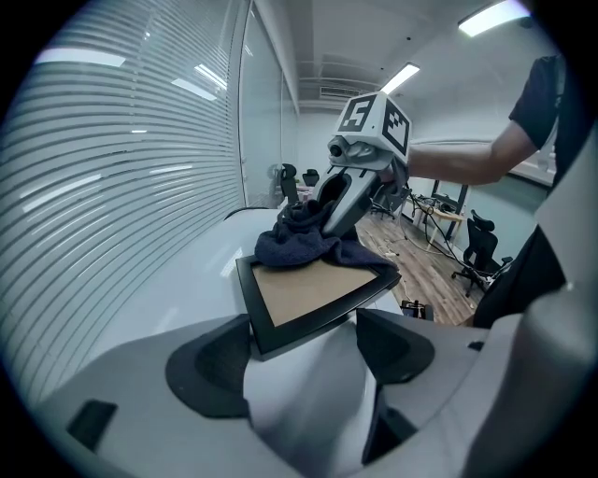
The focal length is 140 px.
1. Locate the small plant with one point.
I don't see a small plant.
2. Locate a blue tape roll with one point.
There isn't a blue tape roll in this view.
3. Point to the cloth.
column 305, row 241
